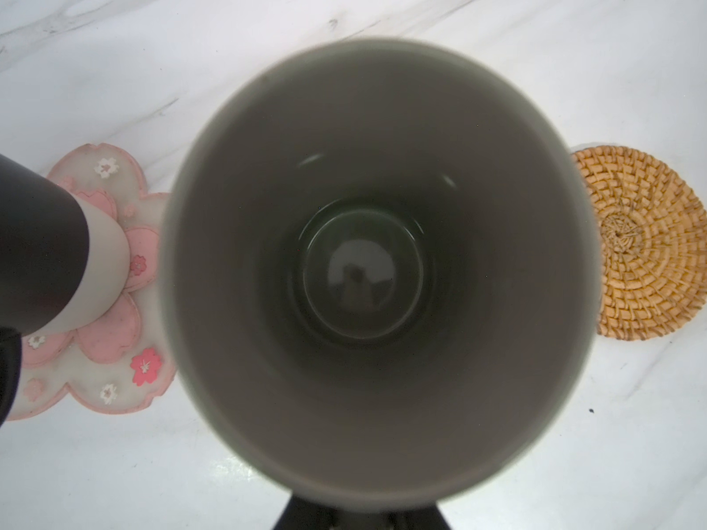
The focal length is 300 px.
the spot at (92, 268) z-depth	0.15 m.
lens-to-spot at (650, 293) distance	0.16 m.
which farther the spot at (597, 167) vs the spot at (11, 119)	The spot at (11, 119).
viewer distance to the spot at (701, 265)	0.16 m.
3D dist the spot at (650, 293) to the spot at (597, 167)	0.07 m.
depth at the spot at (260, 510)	0.15 m.
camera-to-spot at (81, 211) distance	0.15 m.
